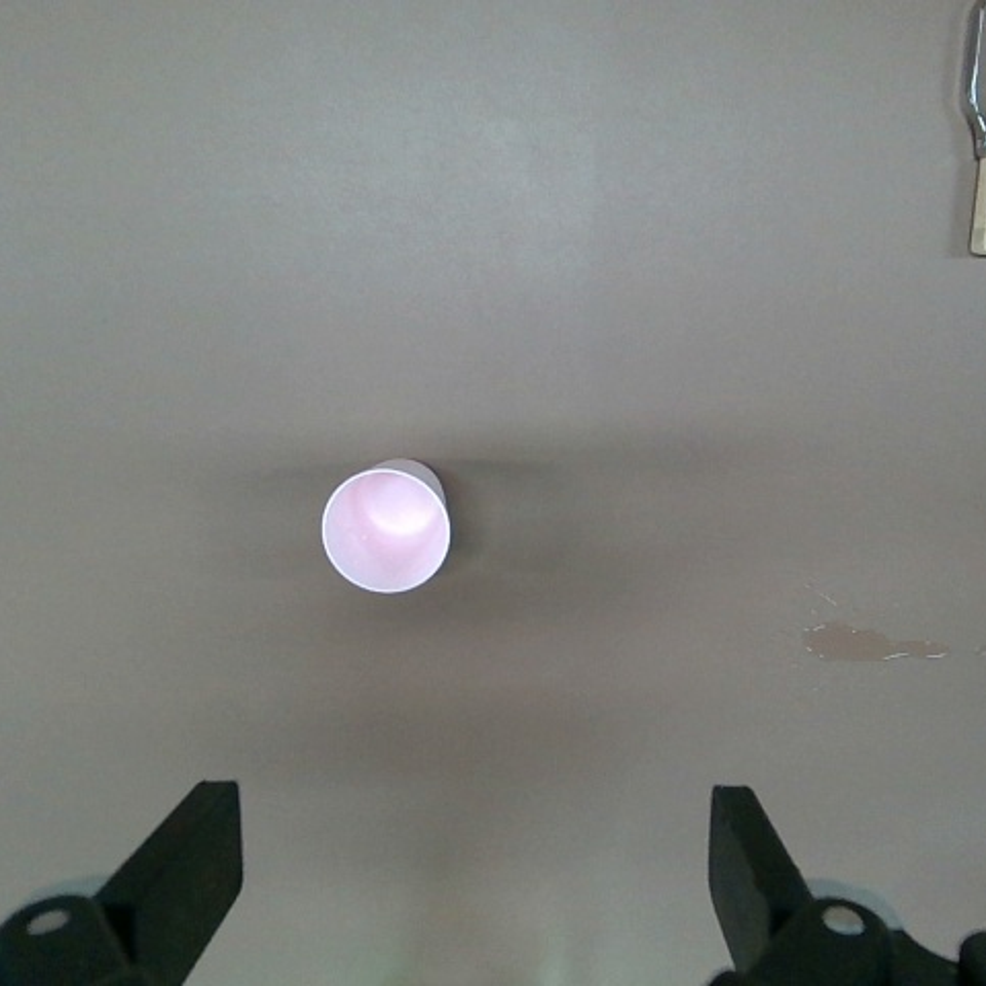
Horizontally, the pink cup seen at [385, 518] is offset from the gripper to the left.
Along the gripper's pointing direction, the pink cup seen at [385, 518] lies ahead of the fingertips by 38.9 cm.
